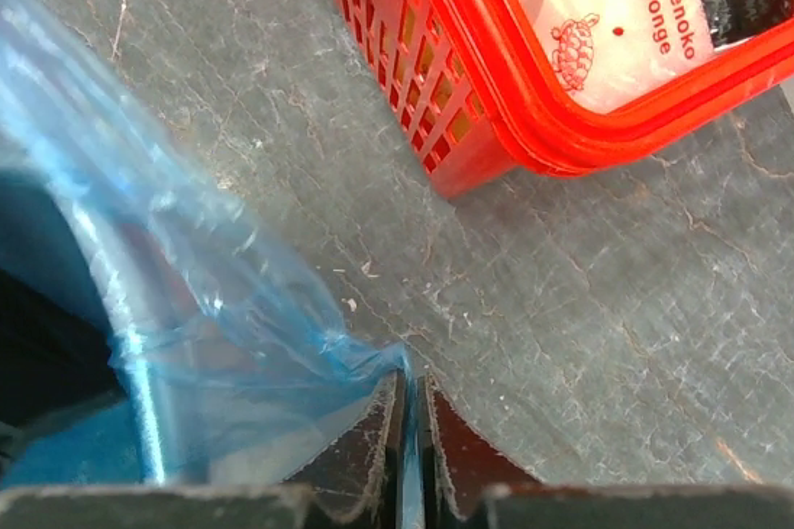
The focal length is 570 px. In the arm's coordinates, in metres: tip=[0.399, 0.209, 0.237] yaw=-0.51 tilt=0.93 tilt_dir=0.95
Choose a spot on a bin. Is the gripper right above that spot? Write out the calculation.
Bin: pixel (504, 105)
Going straight down, the gripper lands at: (360, 357)
Error right in the image ≈ 0.023 m
Error up in the image ≈ 0.070 m
Image right, in the arm's axes = (cos(yaw), sin(yaw)) = (cos(-0.51), sin(-0.51)) = (0.873, -0.488)
Image up, in the arm's axes = (-sin(yaw), cos(yaw)) = (0.488, 0.873)
Move = error right * image right + error up * image up = 0.023 * (0.873, -0.488) + 0.070 * (0.488, 0.873) = (0.054, 0.050) m
Target = tip + move = (0.399, 0.209) + (0.054, 0.050) = (0.453, 0.259) m
Distance to move = sqrt(0.054^2 + 0.050^2) = 0.074 m
Lined up (within 0.02 m)? 0.074 >= 0.02, so no
